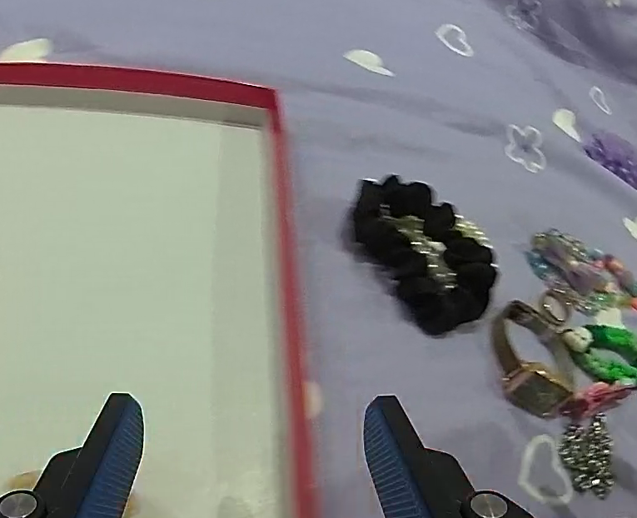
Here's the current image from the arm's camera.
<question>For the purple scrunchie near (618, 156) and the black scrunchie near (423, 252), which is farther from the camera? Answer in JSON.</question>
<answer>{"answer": "purple scrunchie"}</answer>
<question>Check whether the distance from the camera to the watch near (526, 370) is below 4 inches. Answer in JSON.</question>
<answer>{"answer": false}</answer>
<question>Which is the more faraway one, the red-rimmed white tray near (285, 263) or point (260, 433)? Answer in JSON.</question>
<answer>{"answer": "red-rimmed white tray near (285, 263)"}</answer>
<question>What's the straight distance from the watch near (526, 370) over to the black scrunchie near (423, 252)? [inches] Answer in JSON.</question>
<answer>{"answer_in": 3.1}</answer>
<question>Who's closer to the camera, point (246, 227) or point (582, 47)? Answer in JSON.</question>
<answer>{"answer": "point (246, 227)"}</answer>
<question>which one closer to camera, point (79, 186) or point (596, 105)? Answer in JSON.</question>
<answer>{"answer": "point (79, 186)"}</answer>
